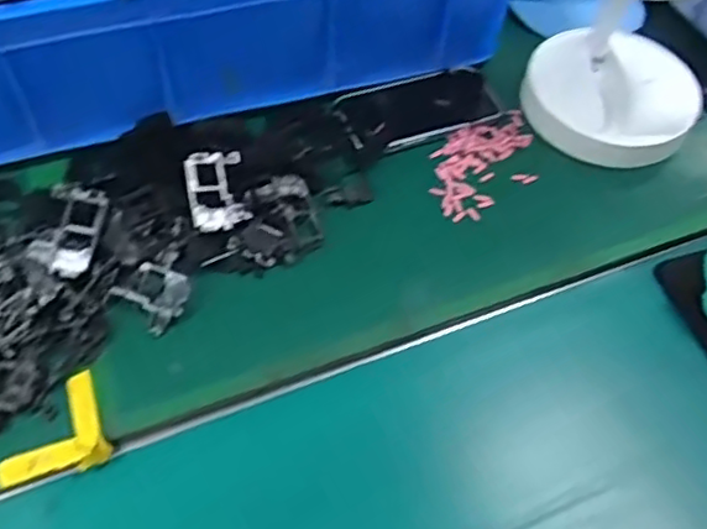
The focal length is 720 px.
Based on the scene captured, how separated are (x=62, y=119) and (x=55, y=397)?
228mm

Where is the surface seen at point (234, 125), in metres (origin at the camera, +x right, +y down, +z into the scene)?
(-0.108, -0.127, 0.648)

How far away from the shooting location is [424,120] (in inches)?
26.74

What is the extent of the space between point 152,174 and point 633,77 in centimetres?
46.3

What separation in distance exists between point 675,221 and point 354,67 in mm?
329

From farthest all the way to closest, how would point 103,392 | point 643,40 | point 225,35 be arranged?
1. point 643,40
2. point 225,35
3. point 103,392

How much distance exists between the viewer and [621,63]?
698mm

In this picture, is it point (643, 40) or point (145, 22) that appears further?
point (643, 40)

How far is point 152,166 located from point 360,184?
0.582 ft

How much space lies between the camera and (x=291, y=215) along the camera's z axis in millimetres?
601

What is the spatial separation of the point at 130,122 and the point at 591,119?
41.8 centimetres

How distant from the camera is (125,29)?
1.786 feet

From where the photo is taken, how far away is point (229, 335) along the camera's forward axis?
0.552m

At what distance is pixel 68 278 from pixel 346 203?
0.743 feet

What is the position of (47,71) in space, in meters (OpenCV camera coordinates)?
(-0.237, -0.151, 0.555)

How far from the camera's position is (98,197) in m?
0.552

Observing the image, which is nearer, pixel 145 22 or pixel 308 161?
pixel 145 22

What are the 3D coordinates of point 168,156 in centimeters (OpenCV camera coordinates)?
(-15.8, -9.4, 61.8)

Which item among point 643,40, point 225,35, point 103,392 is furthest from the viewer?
point 643,40

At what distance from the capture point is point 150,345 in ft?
1.768

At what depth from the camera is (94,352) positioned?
534 mm

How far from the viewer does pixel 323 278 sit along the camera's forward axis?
0.586 metres

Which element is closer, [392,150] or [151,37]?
[151,37]
